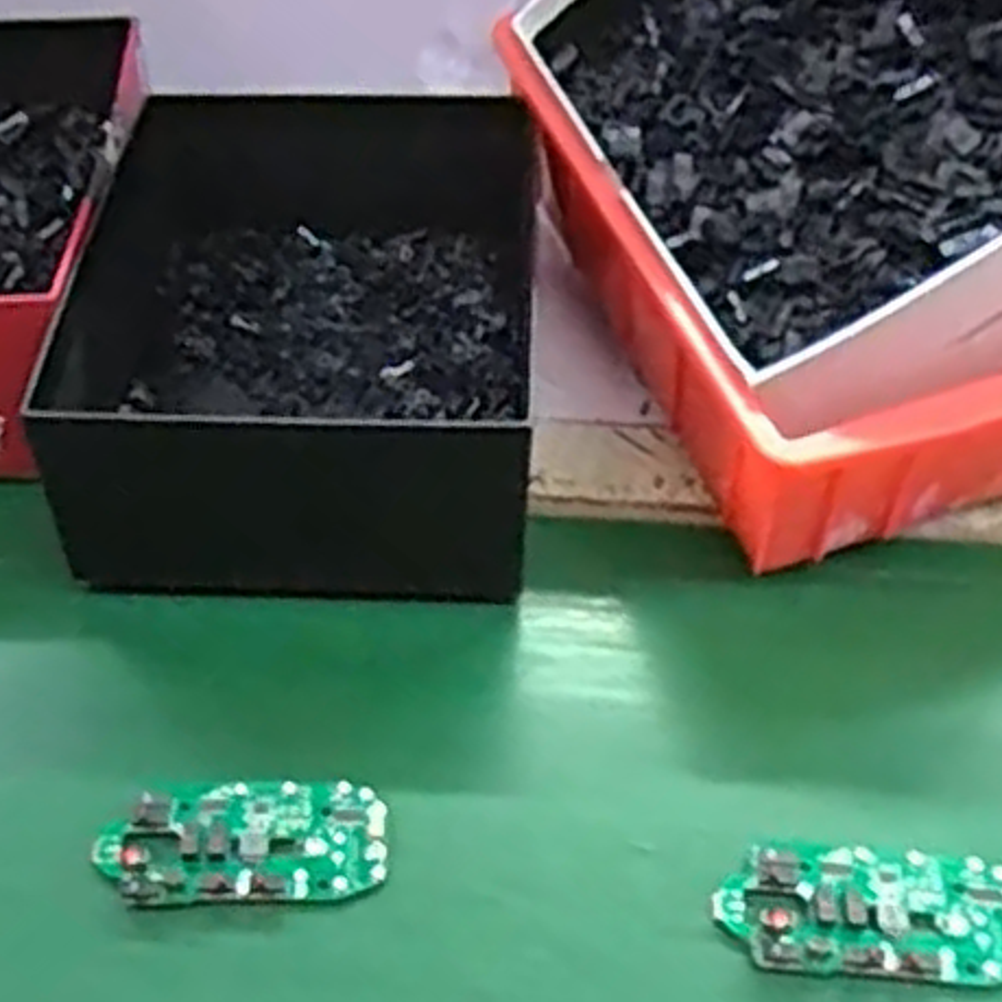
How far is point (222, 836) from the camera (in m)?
0.452
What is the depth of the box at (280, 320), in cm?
56.7
